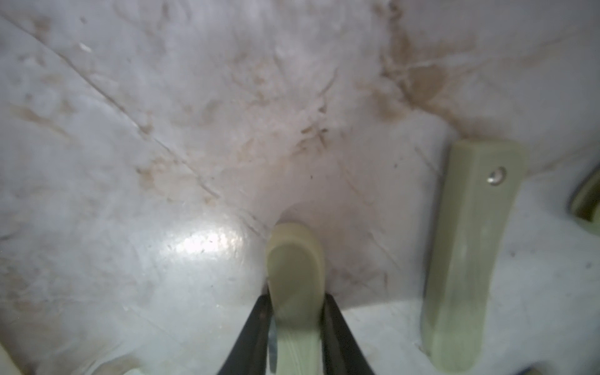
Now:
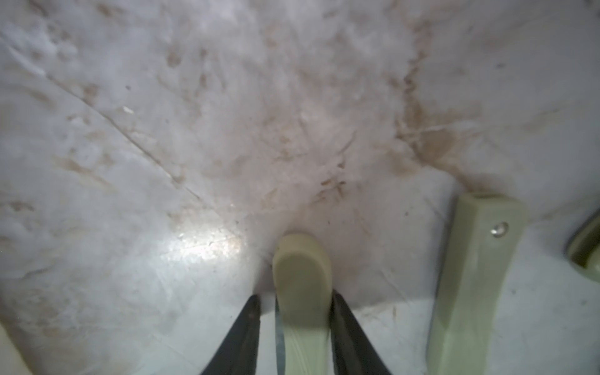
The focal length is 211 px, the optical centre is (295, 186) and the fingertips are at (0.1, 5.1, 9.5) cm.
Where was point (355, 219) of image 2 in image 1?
[340, 173]
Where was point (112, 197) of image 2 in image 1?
[76, 151]
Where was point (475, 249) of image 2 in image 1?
[470, 200]
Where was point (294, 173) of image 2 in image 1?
[272, 120]
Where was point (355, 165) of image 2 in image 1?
[337, 109]
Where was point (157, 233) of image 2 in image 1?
[128, 193]
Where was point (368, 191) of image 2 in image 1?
[353, 140]
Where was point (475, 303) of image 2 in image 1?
[470, 264]
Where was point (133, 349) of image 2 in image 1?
[110, 324]
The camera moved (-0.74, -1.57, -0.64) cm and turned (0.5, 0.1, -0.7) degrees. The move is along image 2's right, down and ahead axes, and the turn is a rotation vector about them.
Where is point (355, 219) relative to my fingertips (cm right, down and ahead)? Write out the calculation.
Same point in image 1: (340, 173)
Lens distortion: small
With the camera's turn undone = (340, 173) rotated by (-0.5, -0.1, 0.7) degrees = (340, 175)
Disparity in y = 175 - 219 = -44 px
Pixels from centre = 175 - 186 = -11 px
Depth = (focal length * move down - pixels from centre * move ahead) / disparity = (211 * (-1.57) - (-11) * (-0.64)) / (-44) = (-331.27 - 7.04) / (-44) = -338.31 / (-44) = 7.7 cm
Right of the camera = (x - centre x) * depth / focal length = (355 - 295) * 7.7 / 211 = 2.2 cm
Down from the camera = (y - centre y) * depth / focal length = (219 - 186) * 7.7 / 211 = 1.2 cm
From the fingertips = (right, down, depth) - fingertips = (2.2, 1.2, 7.7) - (0.1, 5.1, 9.5) = (2.1, -3.9, -1.8) cm
Between the fingers? no
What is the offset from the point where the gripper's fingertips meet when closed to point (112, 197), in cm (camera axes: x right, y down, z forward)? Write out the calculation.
Same point in image 1: (76, 151)
Lens distortion: small
With the camera's turn undone = (76, 151) rotated by (-0.5, -0.1, 0.7) degrees = (76, 150)
Disparity in y = 150 - 197 = -47 px
Pixels from centre = 150 - 186 = -36 px
Depth = (focal length * move down - pixels from centre * move ahead) / disparity = (211 * (-1.57) - (-36) * (-0.64)) / (-47) = (-331.27 - 23.04) / (-47) = -354.31 / (-47) = 7.5 cm
Right of the camera = (x - centre x) * depth / focal length = (112 - 295) * 7.5 / 211 = -6.5 cm
Down from the camera = (y - centre y) * depth / focal length = (197 - 186) * 7.5 / 211 = 0.4 cm
From the fingertips = (right, down, depth) - fingertips = (-6.5, 0.4, 7.5) - (0.1, 5.1, 9.5) = (-6.6, -4.7, -2.0) cm
Between the fingers? no
